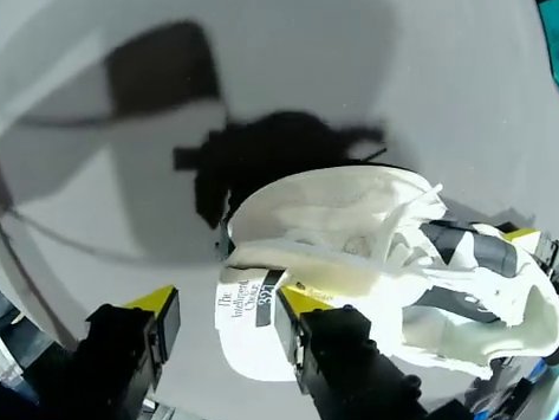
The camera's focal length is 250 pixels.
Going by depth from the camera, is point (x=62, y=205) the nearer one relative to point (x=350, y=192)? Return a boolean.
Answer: false
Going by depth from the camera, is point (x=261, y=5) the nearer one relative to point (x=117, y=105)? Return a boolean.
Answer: true
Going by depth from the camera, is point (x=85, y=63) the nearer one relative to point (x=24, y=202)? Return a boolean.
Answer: true
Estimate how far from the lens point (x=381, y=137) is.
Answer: 16.0 cm
